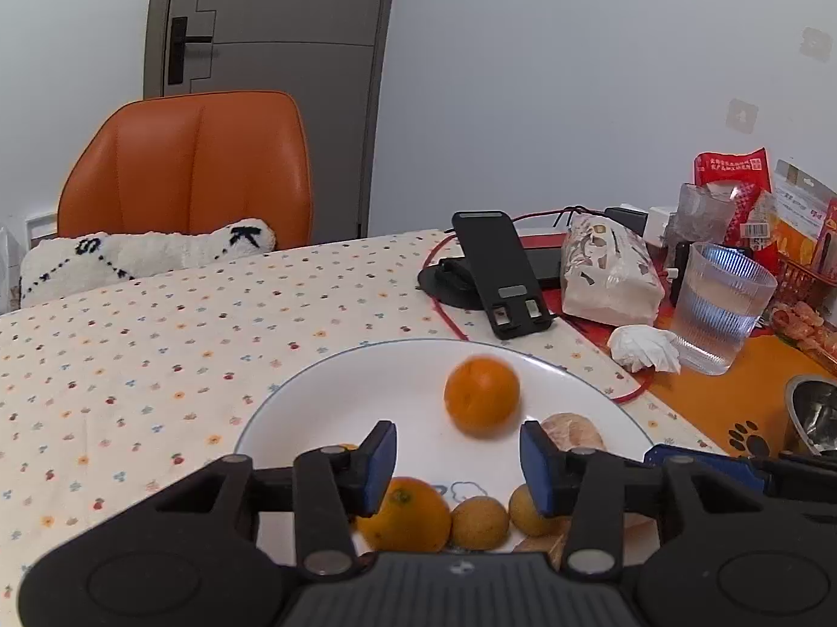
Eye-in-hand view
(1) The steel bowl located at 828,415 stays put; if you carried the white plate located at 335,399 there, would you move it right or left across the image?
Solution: right
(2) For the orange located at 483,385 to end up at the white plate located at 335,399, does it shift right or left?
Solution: left
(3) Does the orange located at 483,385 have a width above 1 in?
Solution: yes
